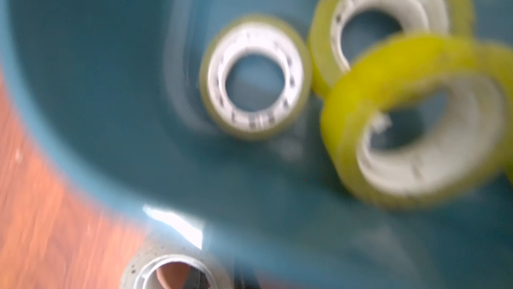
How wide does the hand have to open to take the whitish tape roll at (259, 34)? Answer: About 4.4 cm.
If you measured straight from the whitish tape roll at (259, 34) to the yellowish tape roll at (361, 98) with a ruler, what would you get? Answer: roughly 4.4 cm
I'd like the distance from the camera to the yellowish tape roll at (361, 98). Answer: 6.3 cm or so.
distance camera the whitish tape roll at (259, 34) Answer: It's 8.5 cm away.
